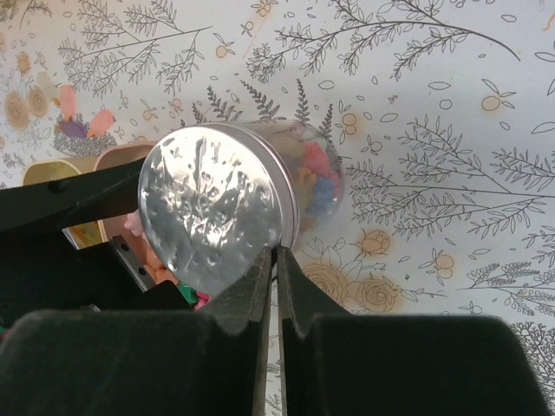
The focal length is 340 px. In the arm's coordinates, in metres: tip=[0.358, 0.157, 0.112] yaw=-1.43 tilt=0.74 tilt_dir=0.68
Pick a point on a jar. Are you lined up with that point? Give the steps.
Jar: pixel (316, 178)
Where the gripper would land if lowered vertically: (329, 212)
Error right in the image ~ 0.000 m
Error up in the image ~ 0.026 m
Image right, in the arm's axes = (cos(yaw), sin(yaw)) = (cos(-1.43), sin(-1.43)) = (0.140, -0.990)
Image up, in the arm's axes = (-sin(yaw), cos(yaw)) = (0.990, 0.140)
Move = error right * image right + error up * image up = 0.000 * (0.140, -0.990) + 0.026 * (0.990, 0.140) = (0.026, 0.004) m
New position = tip + move = (0.358, 0.157) + (0.026, 0.004) = (0.384, 0.161) m
Distance to move = sqrt(0.026**2 + 0.004**2) = 0.026 m
Lined up (within 0.02 m)? 0.026 >= 0.02, so no
